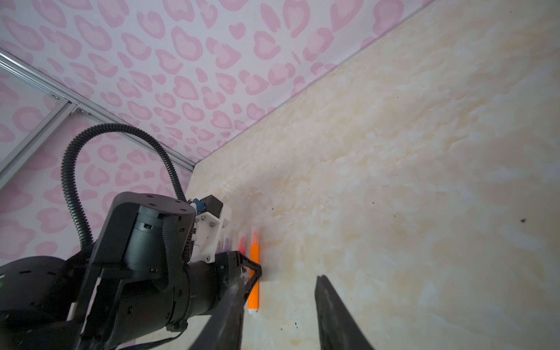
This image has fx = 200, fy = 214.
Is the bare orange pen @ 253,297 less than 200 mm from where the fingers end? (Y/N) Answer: N
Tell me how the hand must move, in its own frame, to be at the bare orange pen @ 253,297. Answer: left by 37 mm, down by 212 mm, forward by 135 mm
